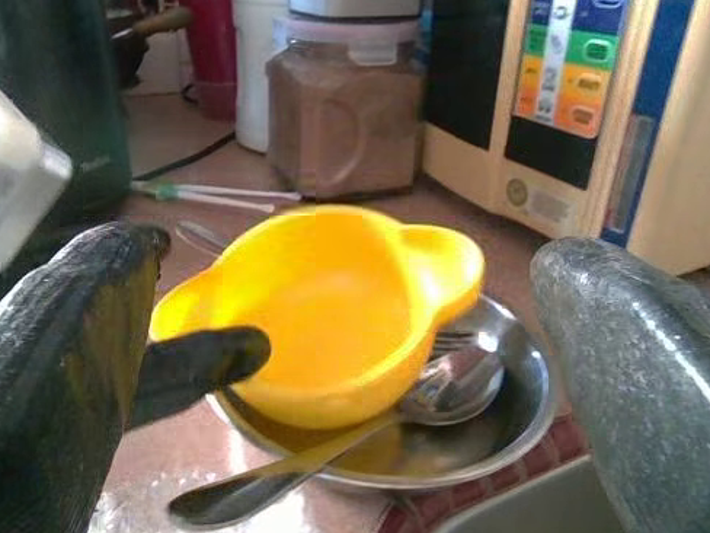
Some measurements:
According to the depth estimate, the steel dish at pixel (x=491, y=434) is 25.5 centimeters from the camera.
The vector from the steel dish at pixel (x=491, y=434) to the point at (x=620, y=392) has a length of 18.7 centimeters.
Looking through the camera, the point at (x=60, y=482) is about 6.2 centimeters away.
